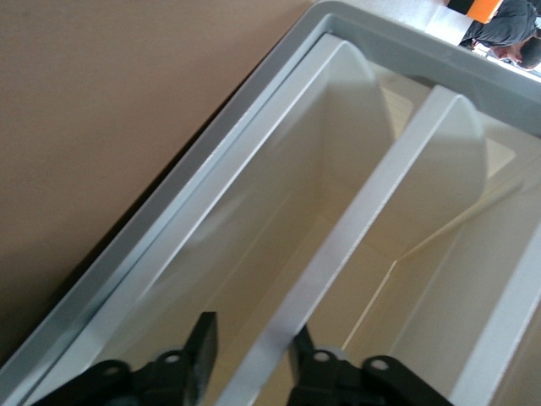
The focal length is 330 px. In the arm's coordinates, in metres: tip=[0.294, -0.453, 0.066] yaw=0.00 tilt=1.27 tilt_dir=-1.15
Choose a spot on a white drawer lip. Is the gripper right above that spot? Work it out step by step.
White drawer lip: at (373, 211)
Where the gripper would land: (183, 274)
Offset right in the image ≈ 0.072 m
Offset up in the image ≈ 0.040 m
Image right, in the arm's axes = (cos(yaw), sin(yaw)) = (cos(0.00), sin(0.00)) = (1.000, 0.000)
Image up, in the arm's axes = (-sin(yaw), cos(yaw)) = (0.000, 1.000)
Move = offset right · image right + offset up · image up = 0.072 · (1.000, 0.000) + 0.040 · (0.000, 1.000) = (0.072, 0.040) m
Goal = tip + move = (0.294, -0.453) + (0.072, 0.040) = (0.366, -0.413) m
Length of the move = √(0.072² + 0.040²) = 0.082 m
Lined up (within 0.02 m)? 0.082 ≥ 0.02, so no
